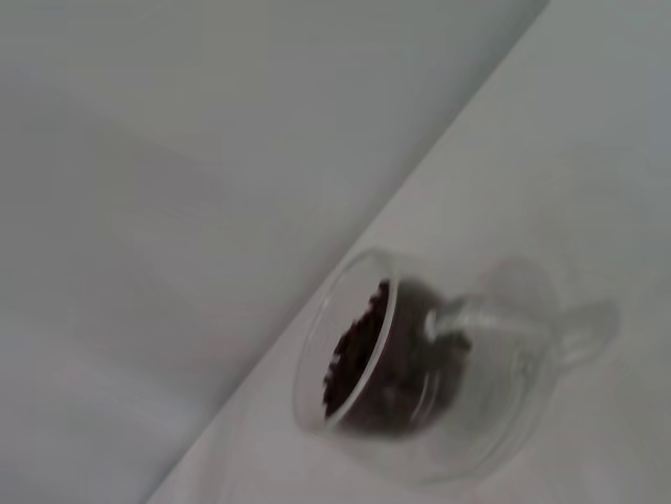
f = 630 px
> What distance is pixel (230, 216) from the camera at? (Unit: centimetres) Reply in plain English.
Measured from the camera, pixel (230, 216) is 54.2 centimetres away.
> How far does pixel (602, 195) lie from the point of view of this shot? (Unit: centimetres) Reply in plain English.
The estimated depth of pixel (602, 195) from the camera is 27.5 centimetres.
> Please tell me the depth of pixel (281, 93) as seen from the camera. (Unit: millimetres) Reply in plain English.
Pixel (281, 93) is at a depth of 477 millimetres.
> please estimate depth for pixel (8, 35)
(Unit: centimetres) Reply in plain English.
Measured from the camera, pixel (8, 35) is 44.3 centimetres away.
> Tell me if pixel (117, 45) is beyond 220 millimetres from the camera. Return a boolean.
true
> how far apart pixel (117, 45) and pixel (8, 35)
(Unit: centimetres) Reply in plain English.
A straight line from pixel (117, 45) to pixel (8, 35) would be 7.4 centimetres long.
